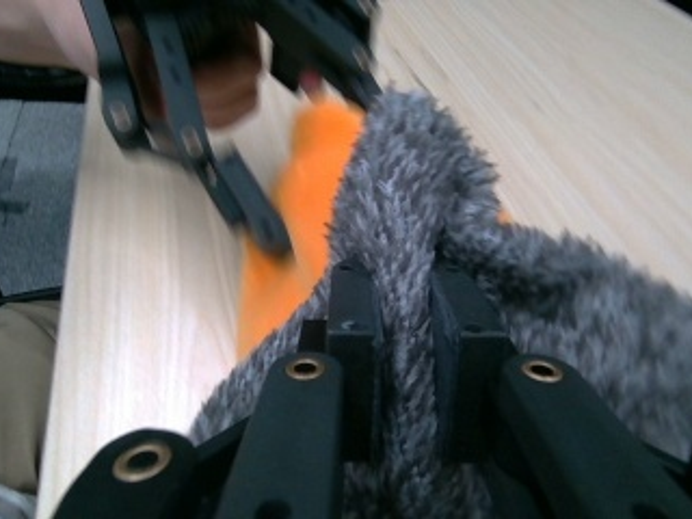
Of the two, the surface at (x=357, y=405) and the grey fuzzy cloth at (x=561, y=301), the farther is the grey fuzzy cloth at (x=561, y=301).
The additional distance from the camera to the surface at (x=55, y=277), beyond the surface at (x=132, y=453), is 1.01 m.
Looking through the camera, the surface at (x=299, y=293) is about 0.13 m away.
